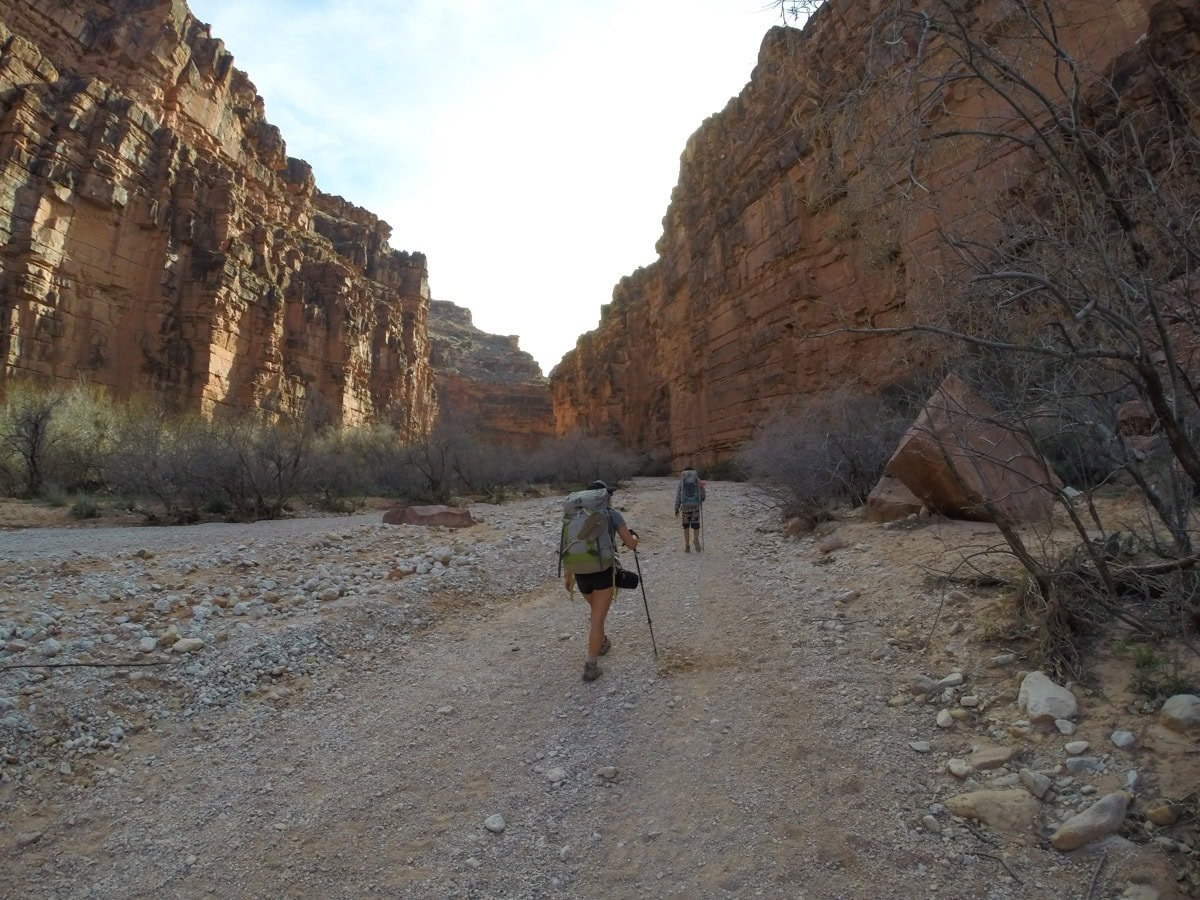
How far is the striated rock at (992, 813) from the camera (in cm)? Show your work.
Edge pixels: (947, 808), (1040, 808)
Actual span ≈ 38.1 cm
Apparent span = 1040 - 947 = 93 px
Focal length ≈ 640 px
Distance = focal length · actual span / apparent span = 640 · 38.1 / 93 = 262.2 cm
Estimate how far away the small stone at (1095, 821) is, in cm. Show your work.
Edge pixels: (1052, 846), (1130, 796)
Actual span ≈ 34.7 cm
Apparent span = √((1130 - 1052)² + (846 - 796)²) = 93 px
Distance = focal length · actual span / apparent span = 640 · 34.7 / 93 = 238.8 cm
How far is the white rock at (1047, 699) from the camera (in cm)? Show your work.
Edge pixels: (1017, 701), (1077, 701)
Actual span ≈ 30.0 cm
Apparent span = 1077 - 1017 = 60 px
Distance = focal length · actual span / apparent span = 640 · 30.0 / 60 = 320.0 cm
